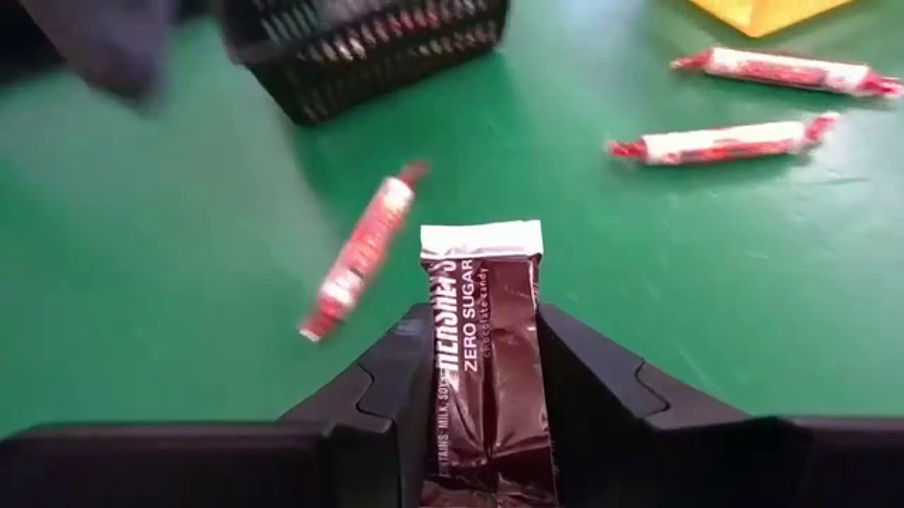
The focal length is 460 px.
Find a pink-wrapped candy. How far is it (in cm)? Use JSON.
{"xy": [362, 253], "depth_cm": 18.9}
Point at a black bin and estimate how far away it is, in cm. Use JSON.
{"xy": [366, 41], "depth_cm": 22.6}
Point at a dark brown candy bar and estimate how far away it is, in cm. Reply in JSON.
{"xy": [480, 305], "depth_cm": 10.4}
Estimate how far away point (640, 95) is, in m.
0.23
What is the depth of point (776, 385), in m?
0.15
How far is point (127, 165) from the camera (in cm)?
26.2
